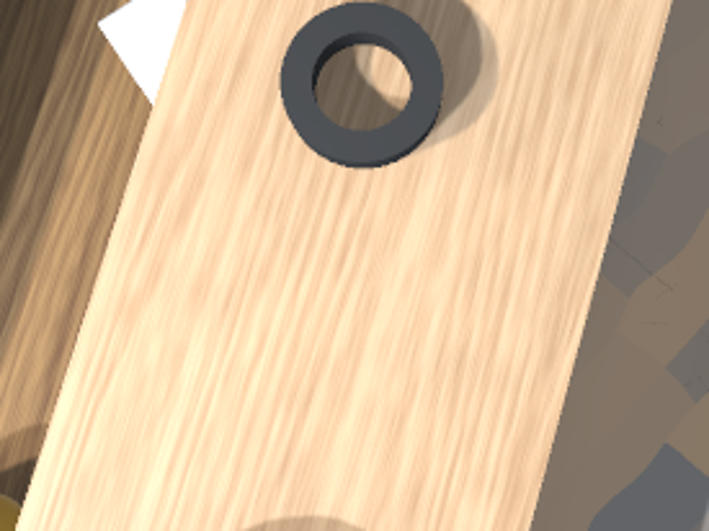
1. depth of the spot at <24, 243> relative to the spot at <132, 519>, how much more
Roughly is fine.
Around 93mm, I think.
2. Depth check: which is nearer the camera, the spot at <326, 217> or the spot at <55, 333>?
The spot at <326, 217>, I think.
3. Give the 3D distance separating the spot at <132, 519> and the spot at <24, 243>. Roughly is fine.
Roughly 142mm in a straight line.
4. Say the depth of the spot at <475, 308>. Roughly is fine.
About 435mm from the camera.
